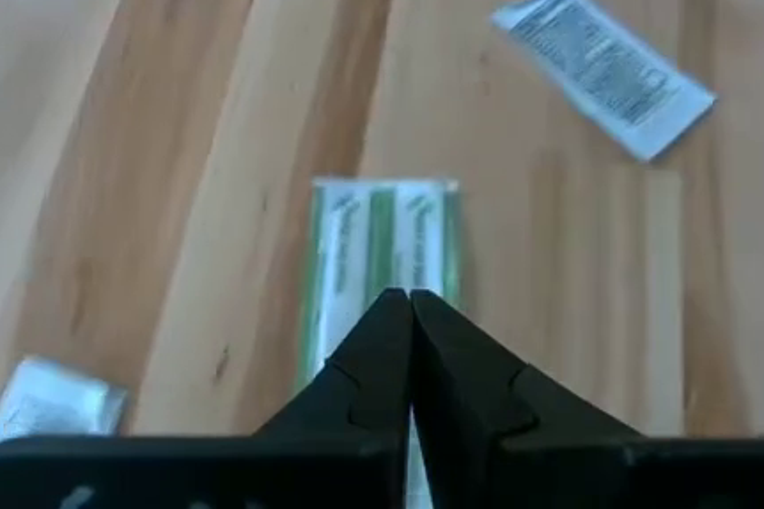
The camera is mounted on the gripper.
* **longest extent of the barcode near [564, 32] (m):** 0.05
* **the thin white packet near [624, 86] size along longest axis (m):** 0.06
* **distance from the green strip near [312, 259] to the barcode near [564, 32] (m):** 0.10
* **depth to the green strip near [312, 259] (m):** 0.15
